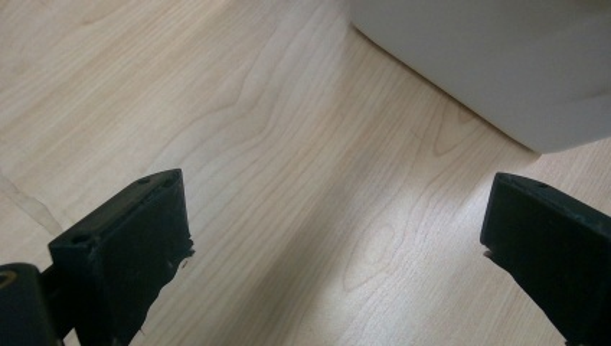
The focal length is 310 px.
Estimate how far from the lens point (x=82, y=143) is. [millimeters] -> Estimated at 184 mm.
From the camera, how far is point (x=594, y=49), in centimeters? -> That's 12.2 cm.
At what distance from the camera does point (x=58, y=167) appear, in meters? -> 0.180 m, roughly.
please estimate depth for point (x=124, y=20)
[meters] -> The camera is 0.204 m from point (x=124, y=20).
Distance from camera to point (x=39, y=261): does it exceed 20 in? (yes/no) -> no
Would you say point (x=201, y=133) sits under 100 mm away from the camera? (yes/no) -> no
